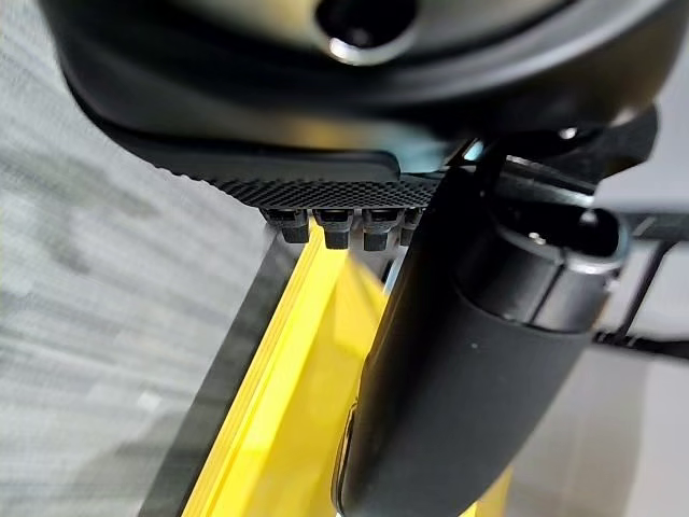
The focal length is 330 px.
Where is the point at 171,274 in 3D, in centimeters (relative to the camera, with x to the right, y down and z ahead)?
(-39.4, 0.4, 67.0)

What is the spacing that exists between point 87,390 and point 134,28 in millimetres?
741

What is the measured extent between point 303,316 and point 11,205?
1.560ft

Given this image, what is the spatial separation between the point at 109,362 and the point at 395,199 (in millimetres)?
717

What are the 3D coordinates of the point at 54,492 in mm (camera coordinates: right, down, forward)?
(-530, 380, 541)

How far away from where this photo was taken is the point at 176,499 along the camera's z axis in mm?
718

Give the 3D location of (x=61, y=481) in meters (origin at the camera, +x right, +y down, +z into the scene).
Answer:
(-0.522, 0.364, 0.549)

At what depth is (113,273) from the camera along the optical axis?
58.7cm

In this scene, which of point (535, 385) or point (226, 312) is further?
point (226, 312)

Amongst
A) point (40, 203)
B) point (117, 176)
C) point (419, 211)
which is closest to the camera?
point (419, 211)

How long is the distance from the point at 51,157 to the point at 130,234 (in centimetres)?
16.0

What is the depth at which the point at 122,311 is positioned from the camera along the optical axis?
60.4 centimetres

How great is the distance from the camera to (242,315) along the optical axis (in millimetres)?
818

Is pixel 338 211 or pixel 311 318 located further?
pixel 311 318

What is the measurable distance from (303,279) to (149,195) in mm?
337

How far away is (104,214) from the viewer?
56.8 cm

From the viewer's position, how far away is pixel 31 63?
467mm

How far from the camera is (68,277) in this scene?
0.537 m

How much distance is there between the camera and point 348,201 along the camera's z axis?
96mm

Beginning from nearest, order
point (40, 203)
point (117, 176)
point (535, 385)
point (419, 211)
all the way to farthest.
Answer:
1. point (535, 385)
2. point (419, 211)
3. point (40, 203)
4. point (117, 176)

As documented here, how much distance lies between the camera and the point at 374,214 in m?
0.138

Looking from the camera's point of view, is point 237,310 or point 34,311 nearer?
point 34,311

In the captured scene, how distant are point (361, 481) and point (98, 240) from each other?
68.1cm
